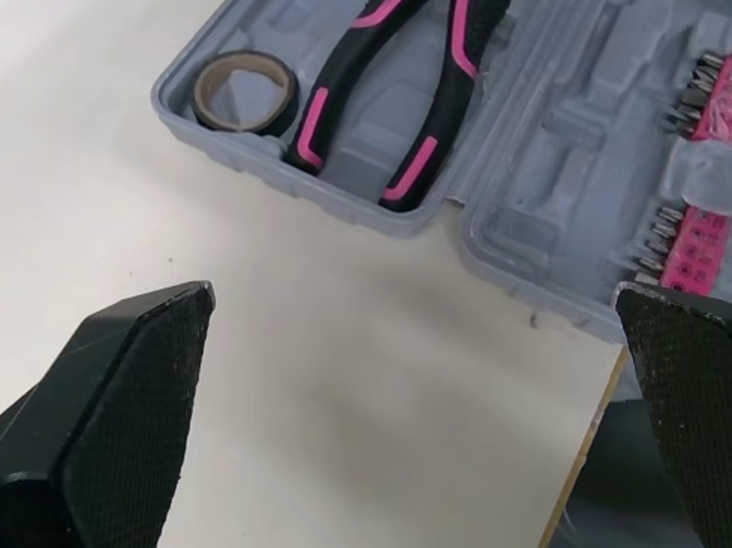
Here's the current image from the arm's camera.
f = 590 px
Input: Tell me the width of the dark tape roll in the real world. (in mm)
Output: 41
